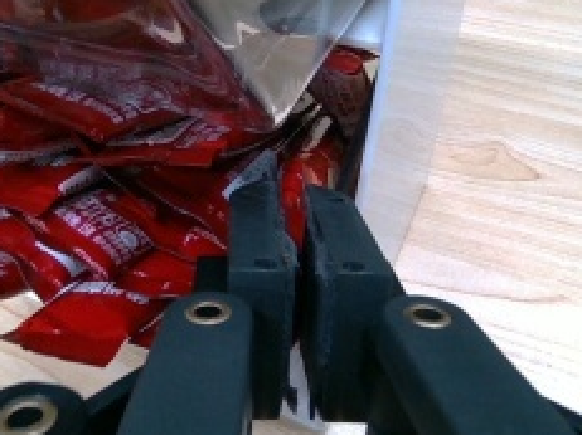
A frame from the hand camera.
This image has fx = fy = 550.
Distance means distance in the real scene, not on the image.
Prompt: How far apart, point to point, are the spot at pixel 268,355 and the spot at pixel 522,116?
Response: Approx. 0.242 metres

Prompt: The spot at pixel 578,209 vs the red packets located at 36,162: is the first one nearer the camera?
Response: No

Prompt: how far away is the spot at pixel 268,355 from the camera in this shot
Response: Approx. 0.082 metres

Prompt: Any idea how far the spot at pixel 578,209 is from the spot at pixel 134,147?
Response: Approx. 0.207 metres

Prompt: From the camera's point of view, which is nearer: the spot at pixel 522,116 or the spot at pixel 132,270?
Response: The spot at pixel 132,270

